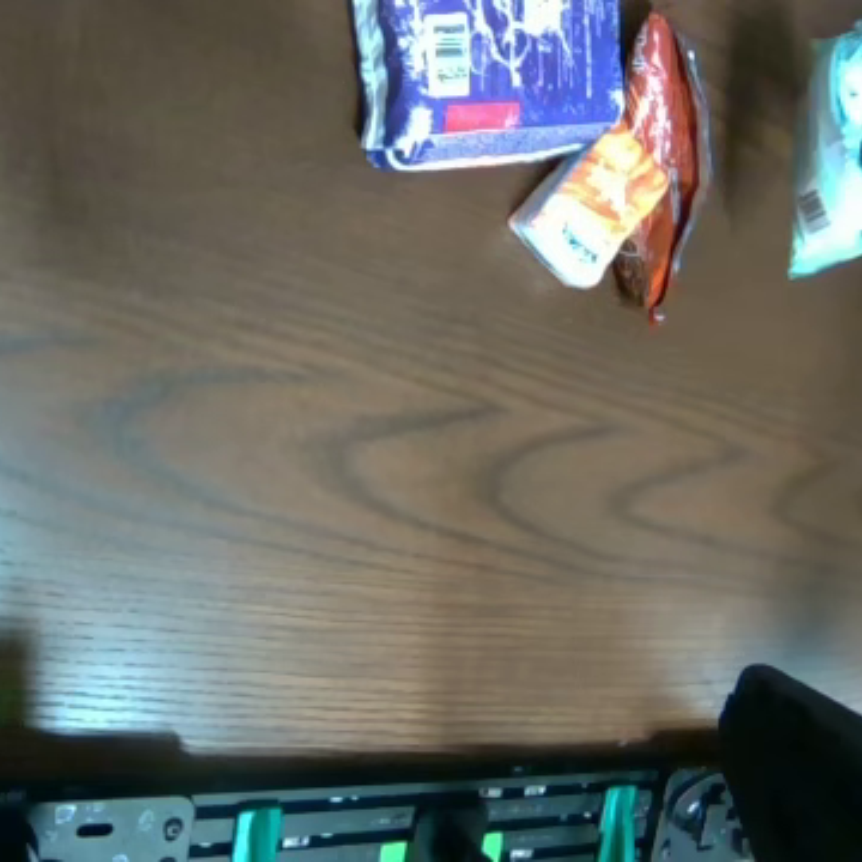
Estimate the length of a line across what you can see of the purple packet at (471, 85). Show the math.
Real size: about 12.5 cm
Endpoints: (365, 85), (623, 85)
Apparent size = 623 - 365 = 258 px
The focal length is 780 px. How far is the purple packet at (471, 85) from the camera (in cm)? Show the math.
Distance from the camera = focal length * real size / apparent size = 780 * 12.5 / 258 = 37.8 cm
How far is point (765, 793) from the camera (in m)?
0.086
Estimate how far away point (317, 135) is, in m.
0.375
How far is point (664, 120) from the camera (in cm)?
41.2
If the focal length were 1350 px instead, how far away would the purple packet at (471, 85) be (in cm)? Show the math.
Distance from the camera = focal length * real size / apparent size = 1350 * 12.5 / 258 = 65.4 cm
